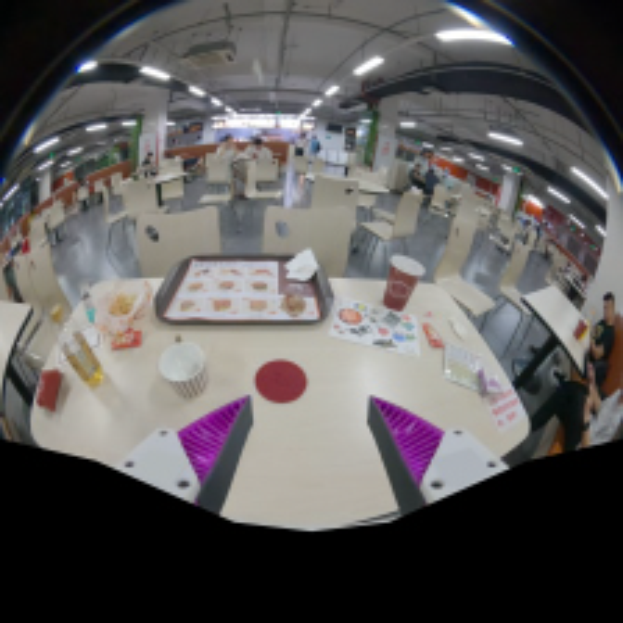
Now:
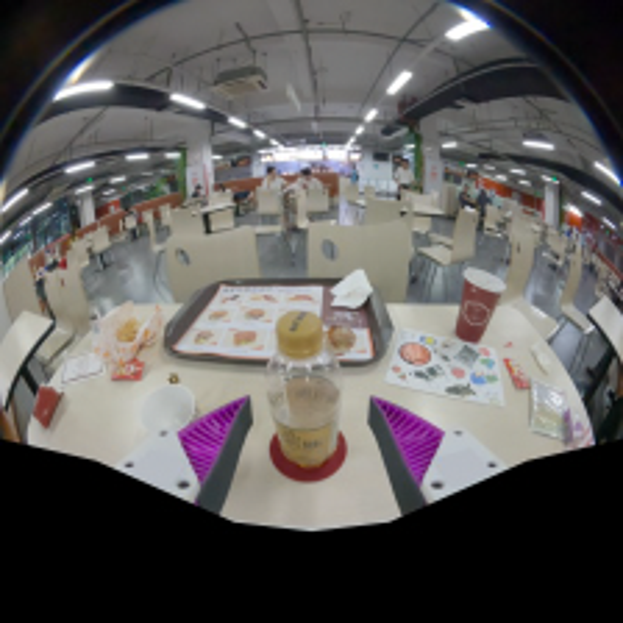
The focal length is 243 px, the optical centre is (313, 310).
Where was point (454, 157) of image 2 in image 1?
[411, 135]
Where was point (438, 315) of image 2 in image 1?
[369, 288]
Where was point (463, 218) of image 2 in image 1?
[407, 200]
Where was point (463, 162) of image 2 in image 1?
[418, 141]
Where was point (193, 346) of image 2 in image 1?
[180, 313]
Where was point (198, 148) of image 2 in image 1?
[155, 116]
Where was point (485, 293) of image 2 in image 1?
[405, 275]
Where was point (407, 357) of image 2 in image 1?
[344, 318]
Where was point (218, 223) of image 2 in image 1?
[168, 193]
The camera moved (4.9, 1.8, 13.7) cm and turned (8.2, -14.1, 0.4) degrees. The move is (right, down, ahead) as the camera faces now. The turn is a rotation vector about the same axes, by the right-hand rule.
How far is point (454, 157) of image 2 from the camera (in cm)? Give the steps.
Match in image 1: (411, 135)
Lens distortion: too large to triangulate
Depth ≈ 537.2 cm
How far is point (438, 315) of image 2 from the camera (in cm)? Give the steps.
Match in image 1: (369, 288)
Lens distortion: too large to triangulate
Depth ≈ 48.2 cm
